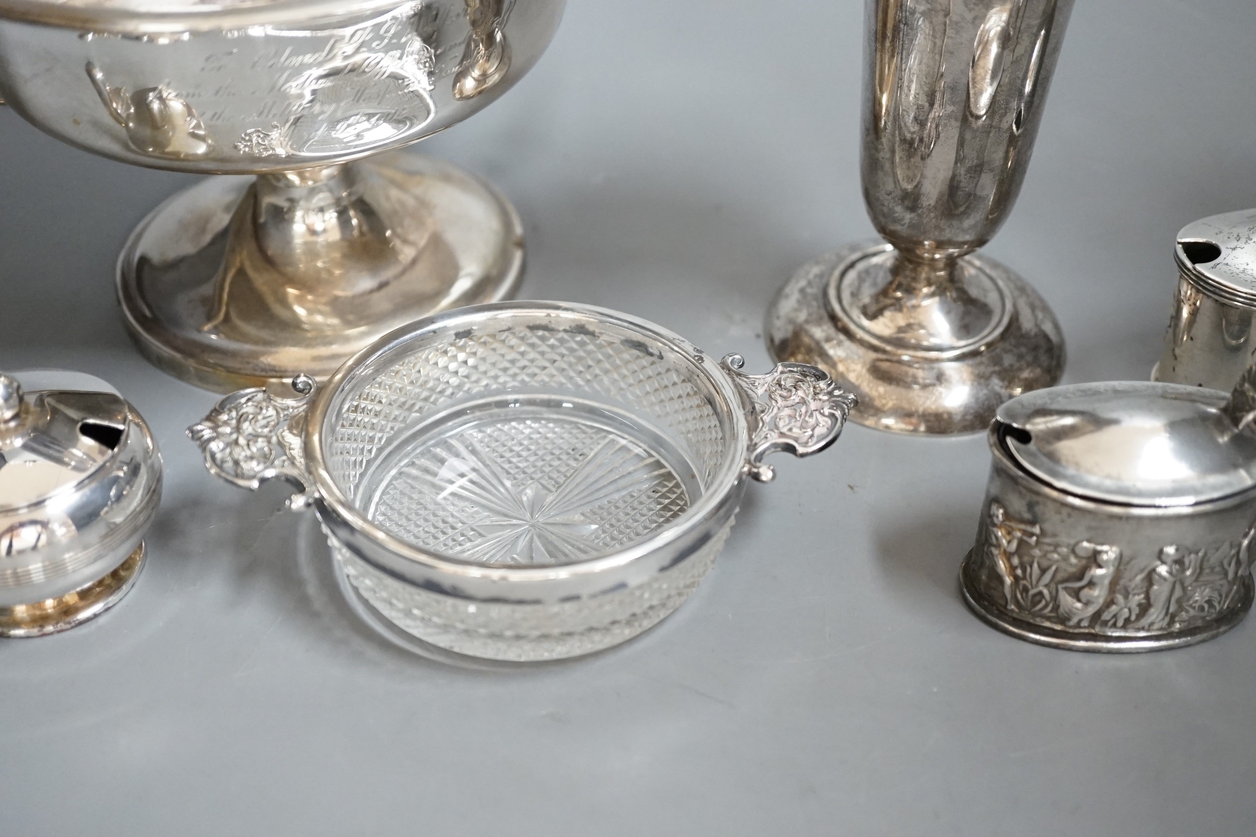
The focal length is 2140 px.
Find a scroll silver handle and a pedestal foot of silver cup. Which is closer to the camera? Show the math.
Scroll silver handle: at (790, 412), depth ≈ 43.6 cm
Pedestal foot of silver cup: at (310, 265), depth ≈ 51.6 cm
Depths: 43.6 < 51.6
Closer to the camera: scroll silver handle
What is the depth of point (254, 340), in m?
0.51
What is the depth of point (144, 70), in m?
0.43
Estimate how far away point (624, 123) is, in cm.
60.3
